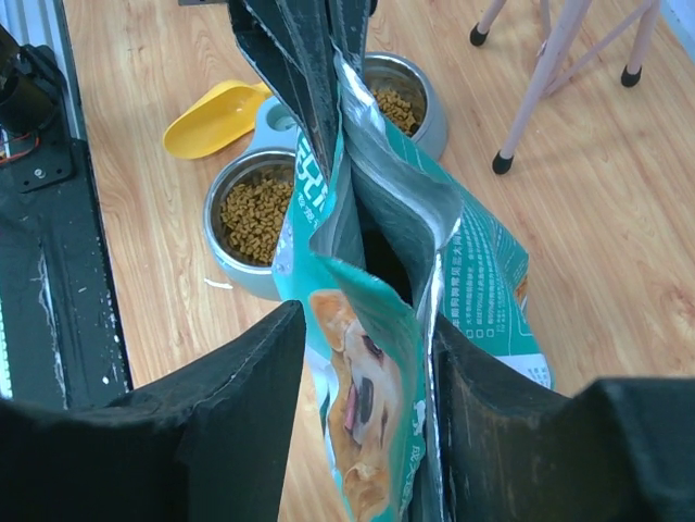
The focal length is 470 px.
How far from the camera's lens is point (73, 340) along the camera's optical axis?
0.515 metres

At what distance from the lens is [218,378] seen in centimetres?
9.1

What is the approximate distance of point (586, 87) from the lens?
51.9cm

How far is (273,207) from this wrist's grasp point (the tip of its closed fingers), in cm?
36.2

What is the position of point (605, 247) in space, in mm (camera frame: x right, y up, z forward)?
(269, 14, 468)

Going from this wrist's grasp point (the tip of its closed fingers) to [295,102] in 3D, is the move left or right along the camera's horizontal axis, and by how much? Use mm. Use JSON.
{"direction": "left", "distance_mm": 23}

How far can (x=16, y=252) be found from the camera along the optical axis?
54.9 cm

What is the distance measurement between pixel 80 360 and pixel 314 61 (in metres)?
0.484

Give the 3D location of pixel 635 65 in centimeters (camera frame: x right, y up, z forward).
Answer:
(31.3, 21.2, 48.1)

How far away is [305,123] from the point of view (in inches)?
6.66

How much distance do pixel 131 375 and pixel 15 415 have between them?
51.0 cm

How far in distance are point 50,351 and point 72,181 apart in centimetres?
19.9

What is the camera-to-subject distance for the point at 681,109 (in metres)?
0.497

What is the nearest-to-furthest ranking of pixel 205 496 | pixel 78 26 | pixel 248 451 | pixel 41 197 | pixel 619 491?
pixel 619 491
pixel 205 496
pixel 248 451
pixel 41 197
pixel 78 26

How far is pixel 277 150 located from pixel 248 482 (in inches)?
16.97

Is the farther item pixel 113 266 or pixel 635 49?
pixel 113 266

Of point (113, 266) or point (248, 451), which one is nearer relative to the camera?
point (248, 451)

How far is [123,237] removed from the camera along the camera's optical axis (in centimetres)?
54.2

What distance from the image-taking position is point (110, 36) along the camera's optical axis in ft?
2.049

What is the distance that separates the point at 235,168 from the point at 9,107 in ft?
0.890

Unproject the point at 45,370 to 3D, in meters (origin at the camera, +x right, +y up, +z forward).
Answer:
(-0.317, -0.115, 0.508)

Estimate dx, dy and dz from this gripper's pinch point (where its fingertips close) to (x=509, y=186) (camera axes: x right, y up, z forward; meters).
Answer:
(0.174, 0.098, 0.349)

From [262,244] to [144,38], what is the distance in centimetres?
34.7

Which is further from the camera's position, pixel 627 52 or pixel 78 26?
pixel 78 26

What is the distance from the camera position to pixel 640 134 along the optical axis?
49.6cm

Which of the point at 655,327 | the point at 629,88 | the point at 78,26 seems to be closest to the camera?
the point at 655,327

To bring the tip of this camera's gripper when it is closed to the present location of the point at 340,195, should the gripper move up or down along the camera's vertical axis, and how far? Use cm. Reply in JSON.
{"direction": "up", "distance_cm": 3.8}
